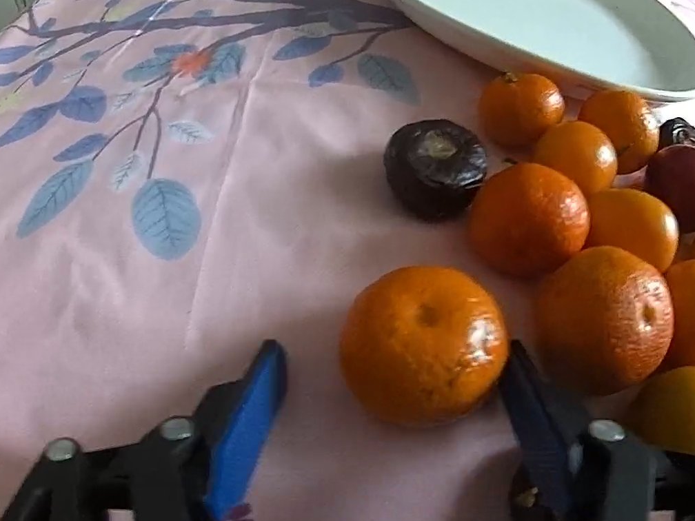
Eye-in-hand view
[request] hey which is further back, the white oval plate or the large orange
[reply] The white oval plate.
[request] Is the large orange more than 3.7 inches in width? (Y/N)
[reply] N.
